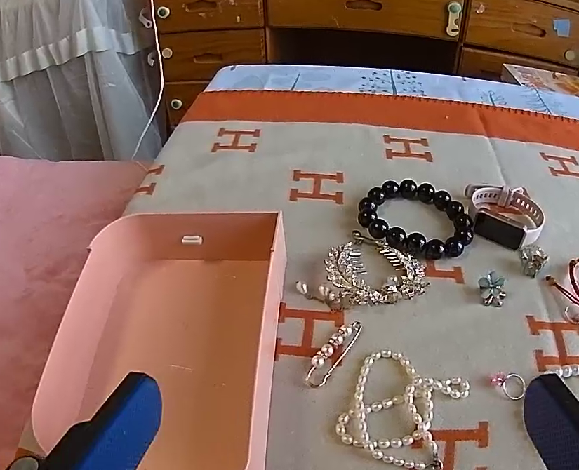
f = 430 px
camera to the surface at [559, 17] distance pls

About 80.7 centimetres.

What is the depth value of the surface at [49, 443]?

The surface at [49, 443] sits about 19.1 centimetres away.

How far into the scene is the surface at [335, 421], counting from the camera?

I'd say 22.8 centimetres.

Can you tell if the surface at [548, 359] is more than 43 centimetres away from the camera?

no

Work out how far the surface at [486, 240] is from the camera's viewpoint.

Its depth is about 31.9 centimetres.

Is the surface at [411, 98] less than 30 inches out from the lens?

yes

